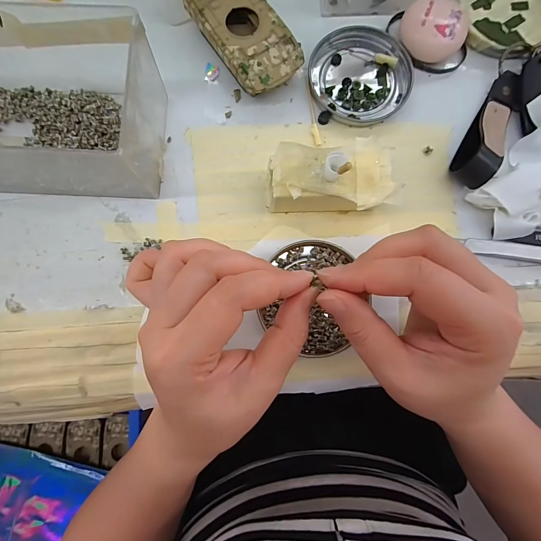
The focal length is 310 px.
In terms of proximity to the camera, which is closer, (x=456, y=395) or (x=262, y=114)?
(x=456, y=395)

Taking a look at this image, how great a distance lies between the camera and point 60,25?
0.596ft

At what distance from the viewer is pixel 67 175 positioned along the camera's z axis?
213mm

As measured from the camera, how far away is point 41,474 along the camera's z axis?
1.437 feet

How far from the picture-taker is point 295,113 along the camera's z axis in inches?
9.64

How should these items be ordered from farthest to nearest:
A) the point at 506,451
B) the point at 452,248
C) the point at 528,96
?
the point at 528,96 > the point at 506,451 > the point at 452,248

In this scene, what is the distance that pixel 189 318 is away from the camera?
0.442 ft

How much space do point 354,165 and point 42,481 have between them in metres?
0.590

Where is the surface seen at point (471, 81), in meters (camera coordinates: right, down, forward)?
(0.160, -0.152, 0.256)

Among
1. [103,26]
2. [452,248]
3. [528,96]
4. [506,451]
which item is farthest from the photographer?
[528,96]

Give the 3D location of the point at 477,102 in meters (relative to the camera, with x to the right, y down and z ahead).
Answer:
(0.162, -0.133, 0.252)

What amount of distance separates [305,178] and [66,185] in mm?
171

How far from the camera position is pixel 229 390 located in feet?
0.489

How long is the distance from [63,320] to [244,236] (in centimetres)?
14.3

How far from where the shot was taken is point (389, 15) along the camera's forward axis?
26.0 cm

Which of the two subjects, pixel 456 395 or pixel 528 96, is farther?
pixel 528 96

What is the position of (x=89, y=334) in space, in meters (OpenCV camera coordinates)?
(-0.127, 0.045, 0.212)

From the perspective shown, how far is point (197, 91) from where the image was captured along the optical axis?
0.801 ft

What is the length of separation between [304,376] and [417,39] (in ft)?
0.863

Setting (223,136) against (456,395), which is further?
(223,136)

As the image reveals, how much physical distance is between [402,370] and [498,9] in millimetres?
315

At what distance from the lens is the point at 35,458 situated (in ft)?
1.442

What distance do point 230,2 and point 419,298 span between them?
0.247 metres
